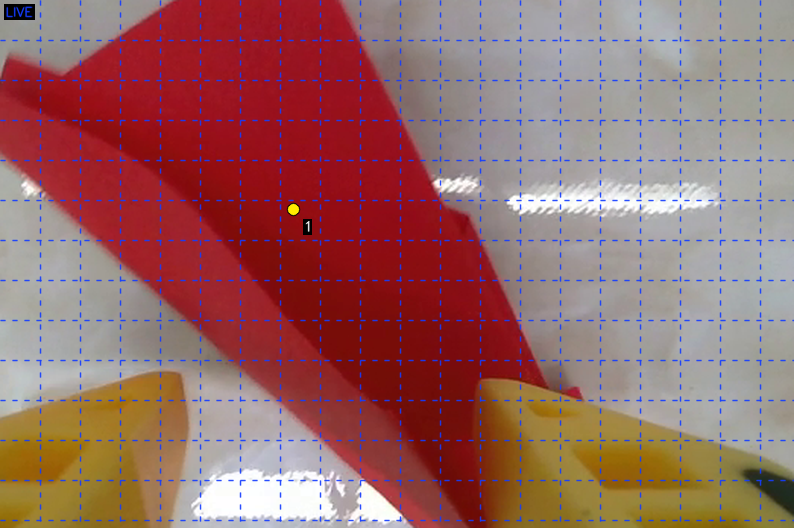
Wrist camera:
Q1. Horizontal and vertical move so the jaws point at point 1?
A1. 7 mm to the left, 18 mm up

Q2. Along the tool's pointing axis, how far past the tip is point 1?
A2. 31 mm

